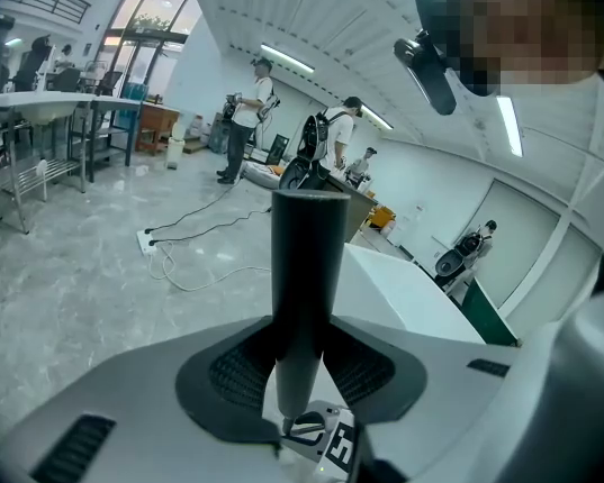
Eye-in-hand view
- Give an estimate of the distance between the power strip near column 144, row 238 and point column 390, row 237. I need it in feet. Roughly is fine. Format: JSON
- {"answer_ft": 15}
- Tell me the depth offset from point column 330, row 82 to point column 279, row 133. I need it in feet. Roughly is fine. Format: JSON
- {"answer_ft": 4}
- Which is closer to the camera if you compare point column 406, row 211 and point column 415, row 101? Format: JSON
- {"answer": "point column 415, row 101"}
